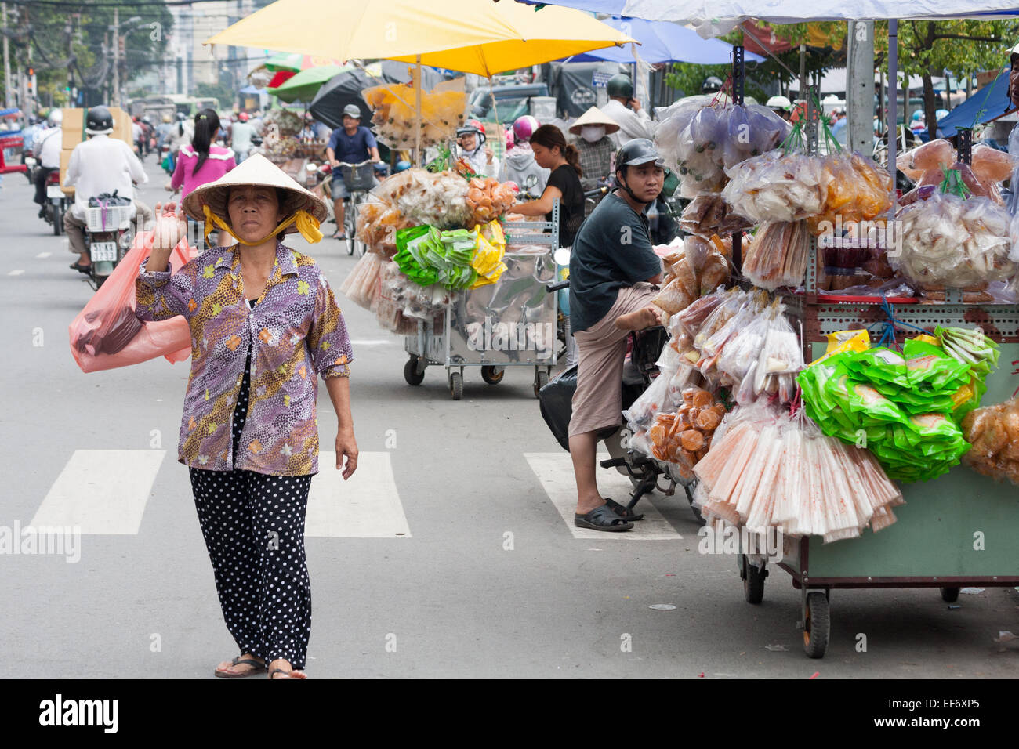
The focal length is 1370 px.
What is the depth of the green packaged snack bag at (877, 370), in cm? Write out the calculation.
Edges: (844, 360), (907, 369)
Physical size ≈ 21.6 cm
Apparent size = sqrt((907 - 844)^2 + (369 - 360)^2) = 64 px
Distance = focal length * physical size / apparent size = 1370 * 21.6 / 64 = 462.4 cm
